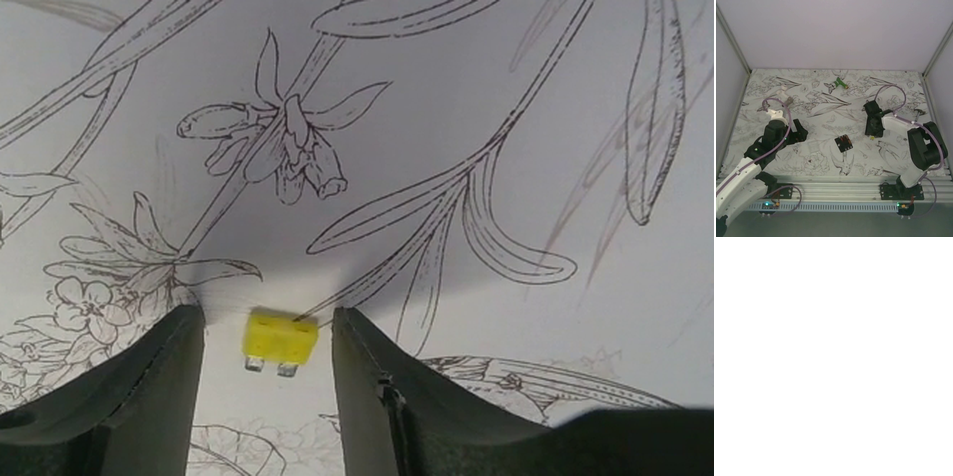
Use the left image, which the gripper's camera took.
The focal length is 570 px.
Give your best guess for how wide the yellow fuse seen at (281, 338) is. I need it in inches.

0.8in

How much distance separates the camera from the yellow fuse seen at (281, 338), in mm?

153mm

